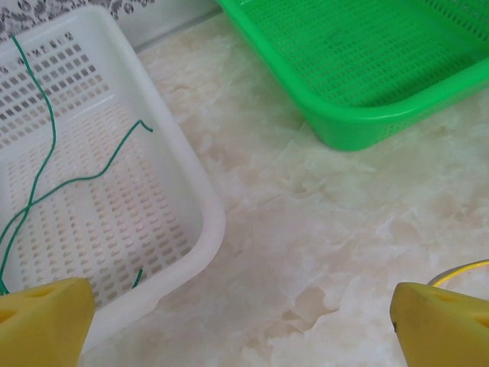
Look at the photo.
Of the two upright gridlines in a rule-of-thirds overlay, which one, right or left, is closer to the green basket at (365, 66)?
Right

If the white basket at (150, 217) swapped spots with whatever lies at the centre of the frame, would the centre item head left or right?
Left

